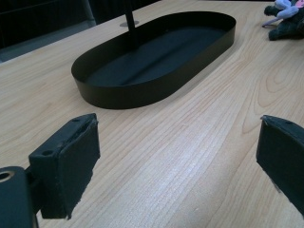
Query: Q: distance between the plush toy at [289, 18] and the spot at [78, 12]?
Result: ~1530 mm
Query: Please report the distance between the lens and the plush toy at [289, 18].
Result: ~316 mm
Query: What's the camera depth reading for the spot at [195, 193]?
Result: ~147 mm
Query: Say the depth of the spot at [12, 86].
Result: ~327 mm
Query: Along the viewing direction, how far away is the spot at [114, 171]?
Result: ~172 mm
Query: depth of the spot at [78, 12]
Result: ~1511 mm
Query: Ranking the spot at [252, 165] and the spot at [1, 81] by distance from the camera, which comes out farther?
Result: the spot at [1, 81]
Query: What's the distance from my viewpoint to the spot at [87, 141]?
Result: ~84 mm
